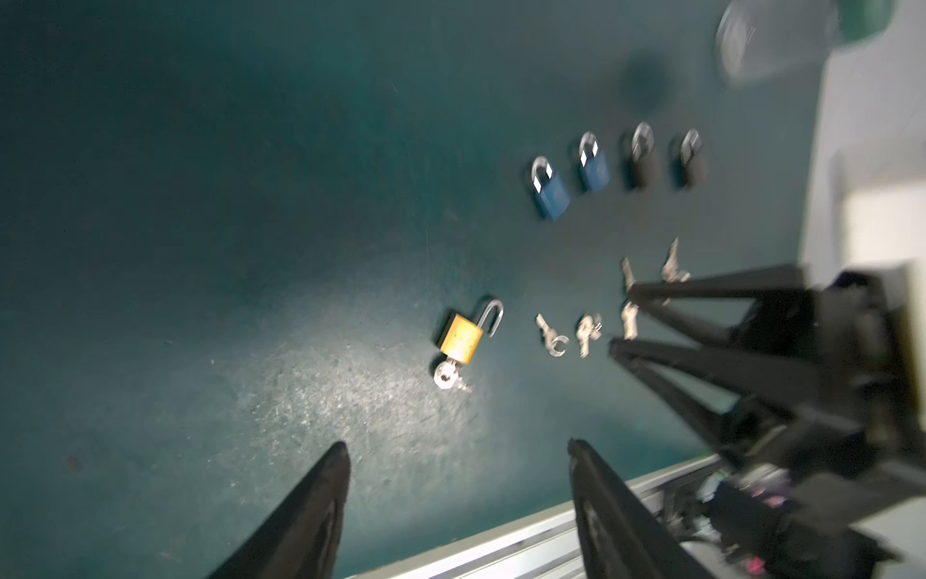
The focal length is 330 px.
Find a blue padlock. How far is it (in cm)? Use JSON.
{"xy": [551, 191], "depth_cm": 24.5}
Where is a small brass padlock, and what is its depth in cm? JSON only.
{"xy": [461, 338], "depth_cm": 21.5}
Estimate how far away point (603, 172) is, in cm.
27.1
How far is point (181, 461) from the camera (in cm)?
15.6
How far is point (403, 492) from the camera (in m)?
0.215
